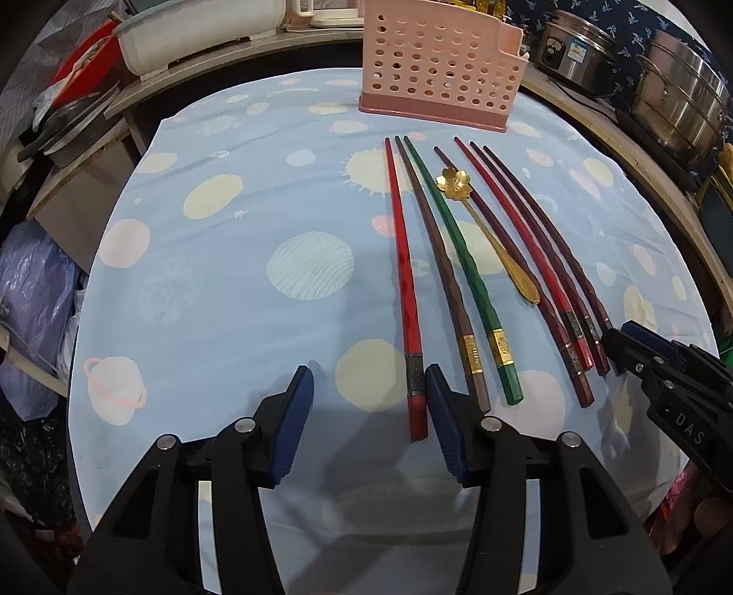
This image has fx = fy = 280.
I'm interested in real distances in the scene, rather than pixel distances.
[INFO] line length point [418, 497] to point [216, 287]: 151 millimeters.
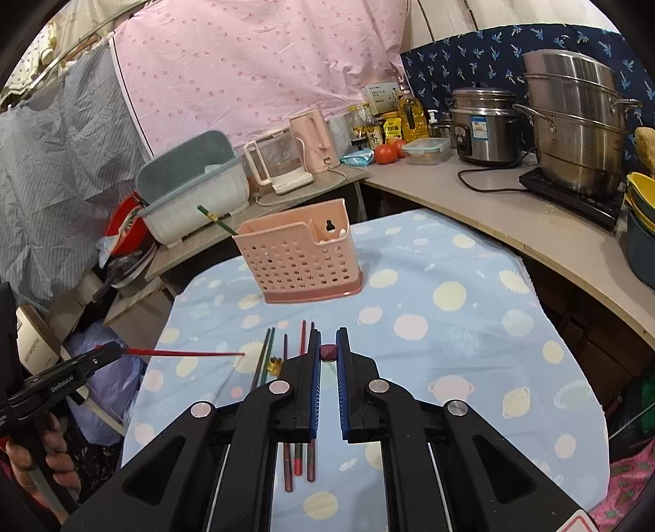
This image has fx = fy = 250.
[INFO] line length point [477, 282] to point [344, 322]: 216 millimeters.
